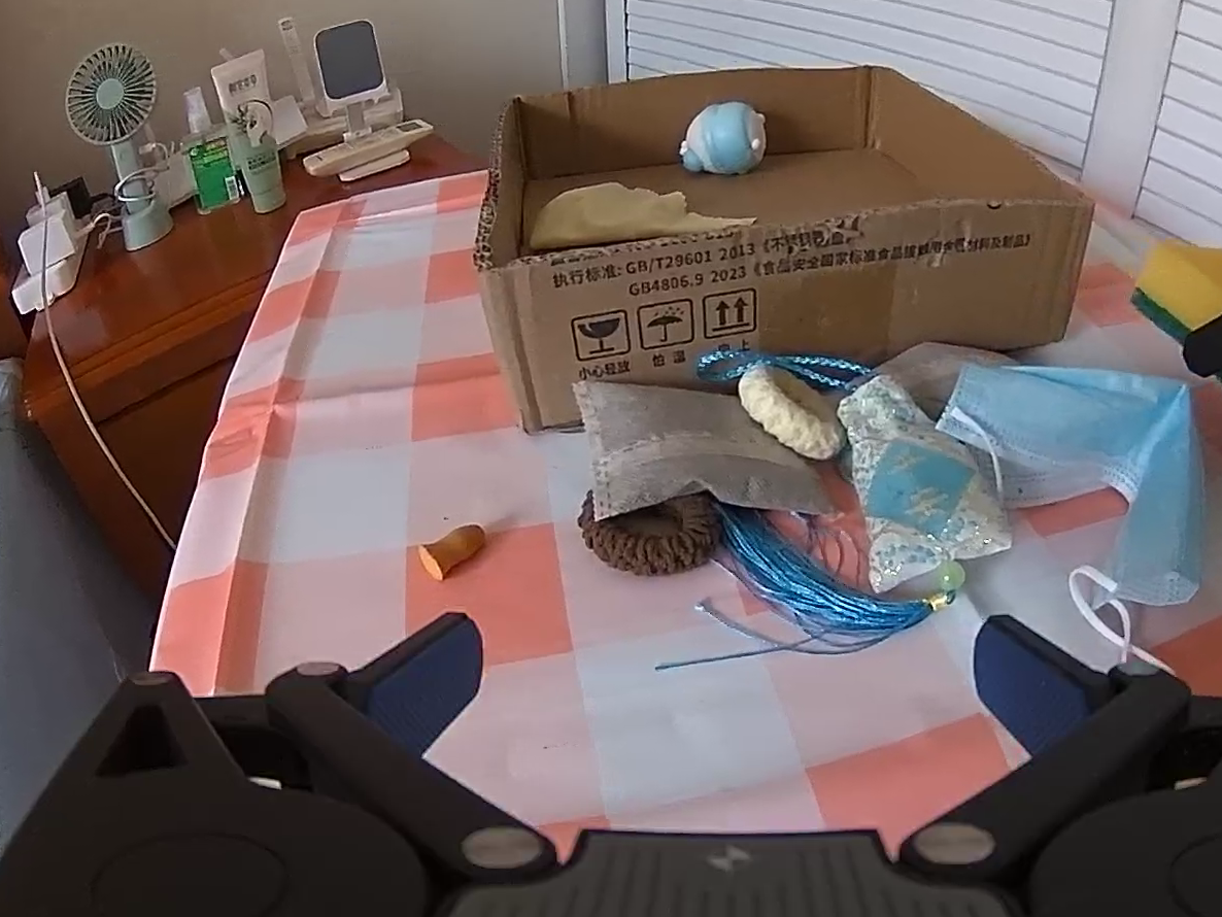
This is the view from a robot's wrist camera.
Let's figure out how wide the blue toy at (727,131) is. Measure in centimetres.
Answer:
4.8 cm
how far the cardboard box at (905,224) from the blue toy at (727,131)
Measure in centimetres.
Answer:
19.7 cm
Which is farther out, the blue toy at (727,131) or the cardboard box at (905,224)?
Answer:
The blue toy
